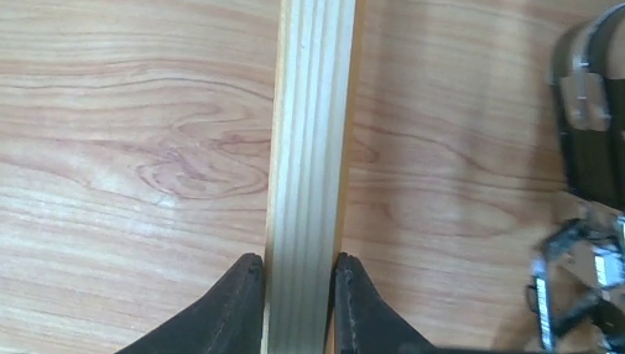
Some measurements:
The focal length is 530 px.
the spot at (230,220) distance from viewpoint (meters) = 0.186
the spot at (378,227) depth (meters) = 0.181
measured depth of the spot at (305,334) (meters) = 0.142
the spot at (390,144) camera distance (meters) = 0.176
